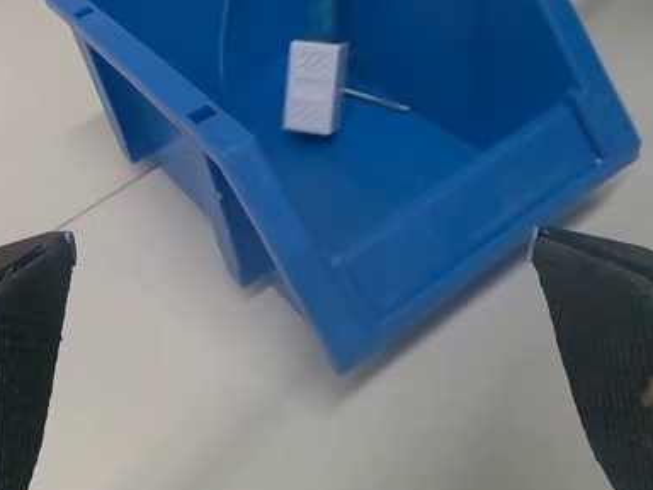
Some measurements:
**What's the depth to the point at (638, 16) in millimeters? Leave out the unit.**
317

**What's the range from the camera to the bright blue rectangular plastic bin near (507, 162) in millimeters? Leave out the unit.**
200

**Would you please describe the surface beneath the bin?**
The bin is on a pale, off-white, smooth-looking surface.

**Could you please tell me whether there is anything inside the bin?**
Yes, there is at least one object inside the bin.

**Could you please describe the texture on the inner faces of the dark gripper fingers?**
The dark gripper fingers have a finely ridged texture.

